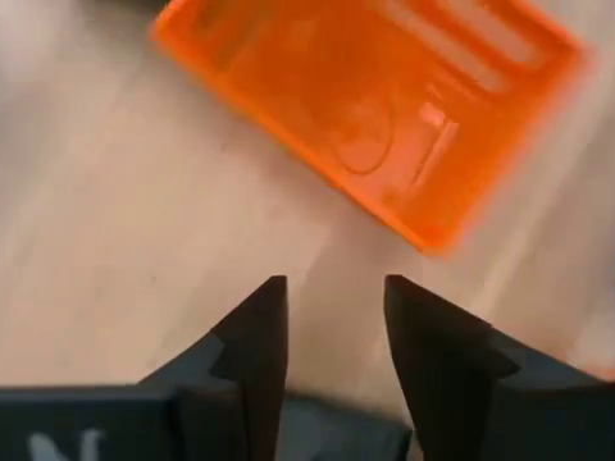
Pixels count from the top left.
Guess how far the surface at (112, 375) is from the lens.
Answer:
8.3 inches.
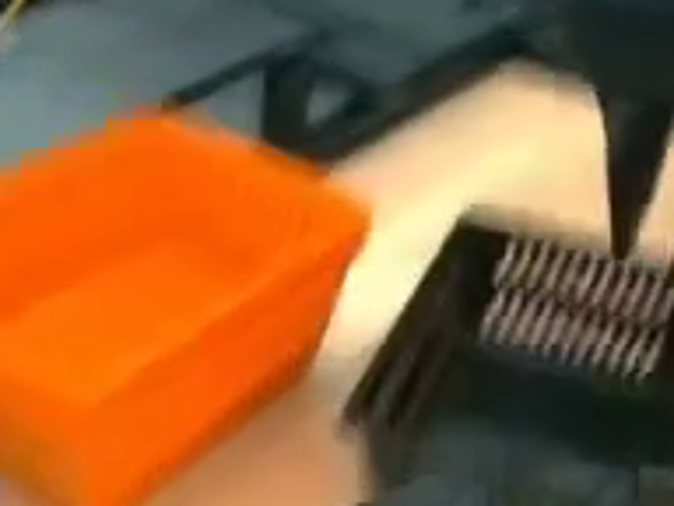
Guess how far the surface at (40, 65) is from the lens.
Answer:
97.5 inches.
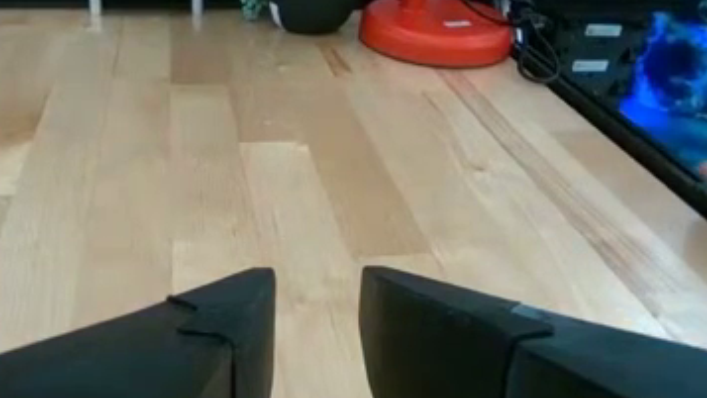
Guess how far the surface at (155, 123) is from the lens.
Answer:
17.2 inches.
